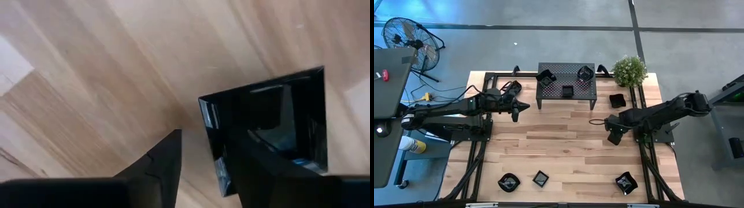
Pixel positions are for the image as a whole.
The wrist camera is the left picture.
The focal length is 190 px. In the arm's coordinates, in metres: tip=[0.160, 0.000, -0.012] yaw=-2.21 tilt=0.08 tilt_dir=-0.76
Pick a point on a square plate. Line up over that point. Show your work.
Square plate: at (272, 127)
Spot straight below the gripper: (205, 132)
Gap right in the image ~ 0.040 m
Gap up in the image ~ 0.003 m
Image right, in the arm's axes = (cos(yaw), sin(yaw)) = (cos(-2.21), sin(-2.21)) = (-0.597, -0.803)
Image up, in the arm's axes = (-sin(yaw), cos(yaw)) = (0.803, -0.597)
Move = gap right * image right + gap up * image up = 0.040 * (-0.597, -0.803) + 0.003 * (0.803, -0.597) = (-0.021, -0.034) m
Goal = tip + move = (0.160, 0.000) + (-0.021, -0.034) = (0.139, -0.034) m
Length of the move = sqrt((-0.021)**2 + (-0.034)**2) = 0.040 m
Lined up before the move (within 0.02 m)? 0.040 >= 0.02, so no
